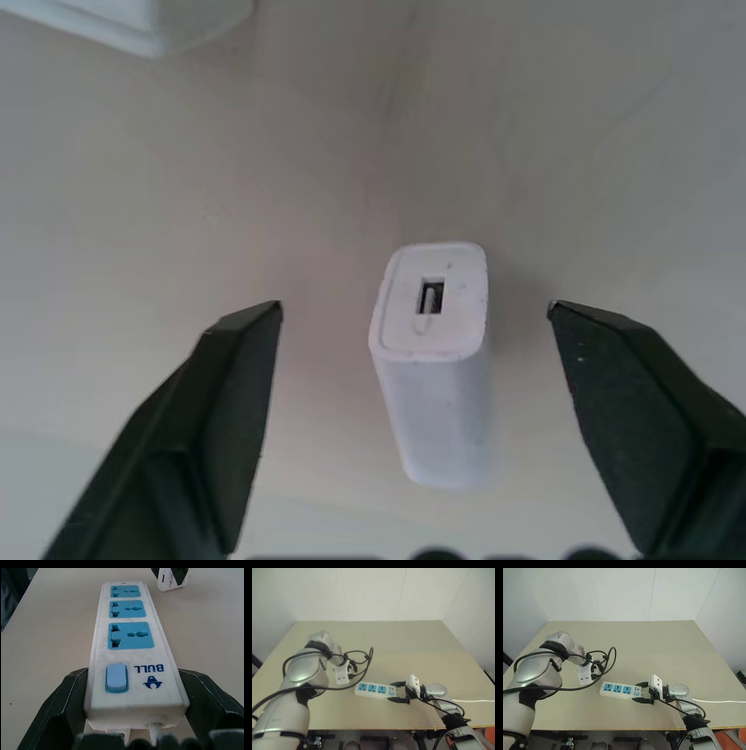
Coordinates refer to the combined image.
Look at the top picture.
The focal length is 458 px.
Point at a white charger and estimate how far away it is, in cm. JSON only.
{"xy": [435, 357], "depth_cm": 9.0}
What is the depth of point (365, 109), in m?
0.096
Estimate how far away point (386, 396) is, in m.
0.102
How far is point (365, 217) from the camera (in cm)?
11.4
